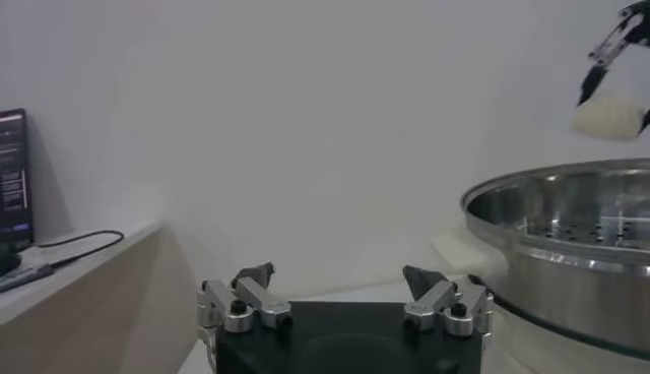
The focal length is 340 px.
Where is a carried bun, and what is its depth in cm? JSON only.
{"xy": [605, 115], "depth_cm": 37.5}
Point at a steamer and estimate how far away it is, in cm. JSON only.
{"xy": [568, 244], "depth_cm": 22.9}
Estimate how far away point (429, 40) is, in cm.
58.6
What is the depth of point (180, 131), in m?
0.641
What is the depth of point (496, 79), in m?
0.587
